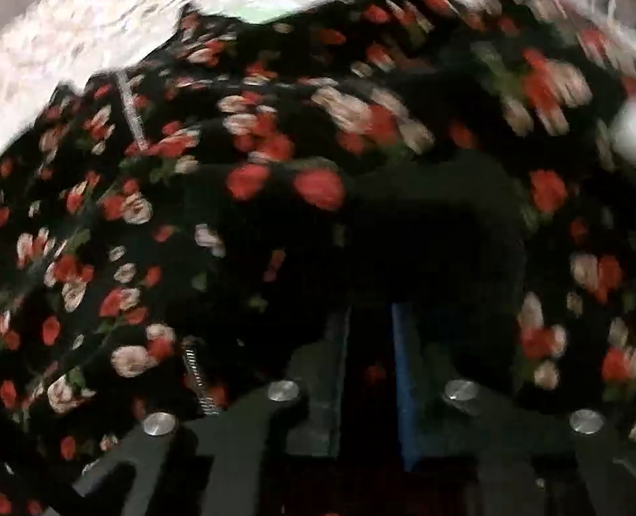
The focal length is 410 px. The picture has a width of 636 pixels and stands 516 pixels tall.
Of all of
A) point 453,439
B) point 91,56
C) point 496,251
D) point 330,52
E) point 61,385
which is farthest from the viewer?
point 91,56

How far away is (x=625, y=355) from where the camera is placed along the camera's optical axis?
12.9 centimetres

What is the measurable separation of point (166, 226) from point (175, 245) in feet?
0.052

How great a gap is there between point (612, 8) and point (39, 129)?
6.091ft

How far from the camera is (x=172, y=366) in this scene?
0.489 feet

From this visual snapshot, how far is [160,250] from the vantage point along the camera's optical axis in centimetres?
17.3

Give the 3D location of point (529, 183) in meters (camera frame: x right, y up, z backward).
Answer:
(0.078, 0.027, -0.134)

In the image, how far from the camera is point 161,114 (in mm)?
250

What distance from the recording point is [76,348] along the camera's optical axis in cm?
15.3

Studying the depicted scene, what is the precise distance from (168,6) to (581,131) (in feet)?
1.792

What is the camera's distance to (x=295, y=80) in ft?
0.881

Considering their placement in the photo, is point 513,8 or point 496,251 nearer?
point 496,251

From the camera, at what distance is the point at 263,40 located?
0.884 feet

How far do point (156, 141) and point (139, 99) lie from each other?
0.043m

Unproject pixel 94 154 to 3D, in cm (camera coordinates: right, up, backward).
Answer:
(-15.9, 6.6, -24.7)

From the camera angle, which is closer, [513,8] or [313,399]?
[313,399]

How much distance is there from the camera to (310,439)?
0.072m

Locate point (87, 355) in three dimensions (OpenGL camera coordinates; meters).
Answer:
(-0.097, -0.043, -0.148)

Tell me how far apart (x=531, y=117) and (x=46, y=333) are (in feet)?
0.776

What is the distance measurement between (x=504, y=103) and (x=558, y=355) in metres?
0.101

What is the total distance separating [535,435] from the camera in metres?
0.064

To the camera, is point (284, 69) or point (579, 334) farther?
point (284, 69)

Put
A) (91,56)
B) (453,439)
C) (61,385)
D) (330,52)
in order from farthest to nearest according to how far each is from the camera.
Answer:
(91,56), (330,52), (61,385), (453,439)
